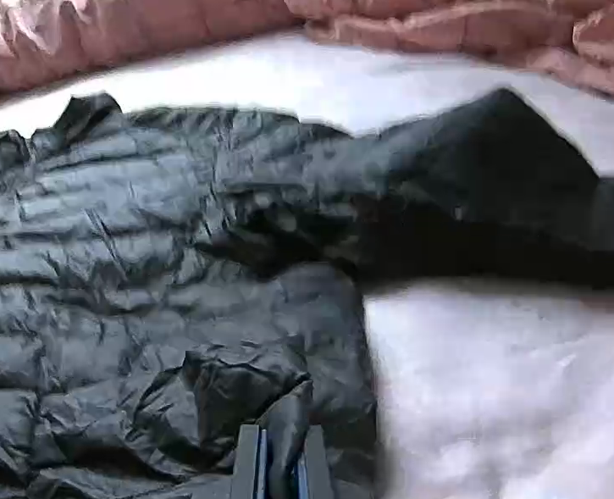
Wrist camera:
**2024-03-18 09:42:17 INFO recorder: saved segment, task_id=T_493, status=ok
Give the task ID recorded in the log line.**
The task ID is T_493.

**For point (x=8, y=68) and point (x=592, y=361), which is farther from the camera? Tell me briefly.**
Point (x=8, y=68) is the farther one.

**Which object, point (x=478, y=224) or point (x=551, y=471), has more distance to the camera? Tell me briefly.**
My answer is point (x=478, y=224).

**From the camera's point of view, is point (x=61, y=442) or point (x=399, y=357) farther away? Tell me briefly.**
Probably point (x=399, y=357).

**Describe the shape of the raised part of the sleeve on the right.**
It rises to a peak, roughly like a triangle.

**Depth-wise, the large black puffer jacket at (x=27, y=277) or point (x=102, y=328): which comes first? Tell me briefly.**
Point (x=102, y=328) is the nearer one.

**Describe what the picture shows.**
A dark quilted puffer jacket lies spread out on a white surface with pinkish fabric behind it, while a gripper at the bottom edge holds a fold of dark material.

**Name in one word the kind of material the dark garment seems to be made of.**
Nylon

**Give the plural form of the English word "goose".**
Geese

